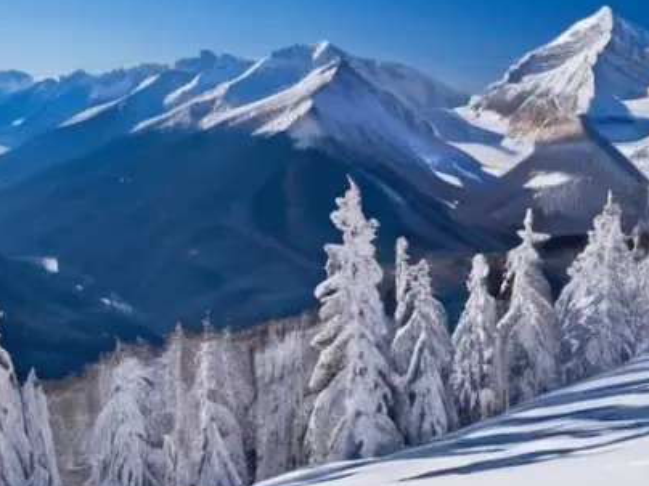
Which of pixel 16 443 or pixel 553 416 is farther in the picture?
pixel 16 443

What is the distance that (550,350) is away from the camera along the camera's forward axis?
1903 inches

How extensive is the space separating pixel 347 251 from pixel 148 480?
2129cm

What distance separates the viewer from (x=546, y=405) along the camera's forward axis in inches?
1173

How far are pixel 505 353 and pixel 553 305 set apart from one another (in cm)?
826

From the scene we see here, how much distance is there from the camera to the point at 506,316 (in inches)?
1921

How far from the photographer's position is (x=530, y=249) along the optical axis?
4754 cm

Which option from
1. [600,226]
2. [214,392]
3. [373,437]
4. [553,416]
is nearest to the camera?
[553,416]

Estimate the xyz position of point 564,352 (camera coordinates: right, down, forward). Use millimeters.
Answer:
(14928, 6820, 51762)

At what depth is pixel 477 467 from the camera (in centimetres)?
1553

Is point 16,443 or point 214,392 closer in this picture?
point 16,443

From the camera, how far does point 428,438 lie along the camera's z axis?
34.8 metres

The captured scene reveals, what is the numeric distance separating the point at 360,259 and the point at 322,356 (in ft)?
13.1

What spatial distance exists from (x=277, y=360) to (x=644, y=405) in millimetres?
58132

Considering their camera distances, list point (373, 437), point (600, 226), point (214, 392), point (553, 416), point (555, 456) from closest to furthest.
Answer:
point (555, 456)
point (553, 416)
point (373, 437)
point (214, 392)
point (600, 226)

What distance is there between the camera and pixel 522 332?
48.1 m

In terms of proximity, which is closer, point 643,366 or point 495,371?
point 643,366

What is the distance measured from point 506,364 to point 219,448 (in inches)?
638

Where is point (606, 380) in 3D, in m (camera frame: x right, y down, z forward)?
(11.24, 5.54, 33.04)

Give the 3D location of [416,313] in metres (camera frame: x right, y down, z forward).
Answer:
(3.98, 3.03, 36.37)

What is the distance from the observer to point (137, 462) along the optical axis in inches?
1786

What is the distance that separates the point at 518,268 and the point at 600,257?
8.66 metres

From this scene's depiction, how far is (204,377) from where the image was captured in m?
43.6
